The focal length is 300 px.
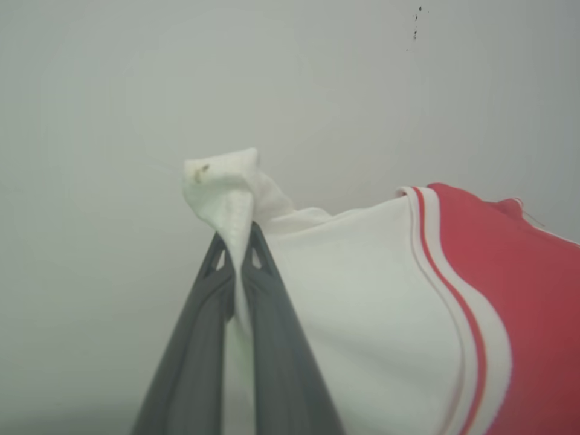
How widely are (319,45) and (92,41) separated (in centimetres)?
25.1

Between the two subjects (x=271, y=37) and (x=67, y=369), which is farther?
(x=67, y=369)

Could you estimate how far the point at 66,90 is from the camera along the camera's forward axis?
29.5 cm

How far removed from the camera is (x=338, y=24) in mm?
334

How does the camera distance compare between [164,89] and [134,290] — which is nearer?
[164,89]

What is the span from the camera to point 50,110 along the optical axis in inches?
11.72

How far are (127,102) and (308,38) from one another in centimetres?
21.9

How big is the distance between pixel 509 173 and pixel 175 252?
47.8cm

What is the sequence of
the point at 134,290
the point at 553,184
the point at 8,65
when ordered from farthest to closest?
the point at 553,184 → the point at 134,290 → the point at 8,65

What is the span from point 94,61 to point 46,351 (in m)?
0.417

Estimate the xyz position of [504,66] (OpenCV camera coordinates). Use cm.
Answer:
(29.4, -20.7, 42.7)

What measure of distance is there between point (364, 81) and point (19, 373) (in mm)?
651

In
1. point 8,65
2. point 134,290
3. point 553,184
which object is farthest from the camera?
point 553,184

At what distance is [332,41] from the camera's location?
0.343 m

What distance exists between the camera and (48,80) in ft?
0.943

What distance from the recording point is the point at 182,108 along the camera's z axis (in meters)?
0.329

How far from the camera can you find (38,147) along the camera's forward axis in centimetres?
30.8

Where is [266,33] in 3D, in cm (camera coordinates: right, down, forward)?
(-2.6, -21.0, 33.0)

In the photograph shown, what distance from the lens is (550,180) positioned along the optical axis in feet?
1.571

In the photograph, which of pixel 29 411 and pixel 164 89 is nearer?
pixel 164 89

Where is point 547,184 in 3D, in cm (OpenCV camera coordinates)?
(38.2, -4.9, 47.5)

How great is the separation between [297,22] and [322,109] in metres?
0.100

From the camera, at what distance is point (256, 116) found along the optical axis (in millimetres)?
348
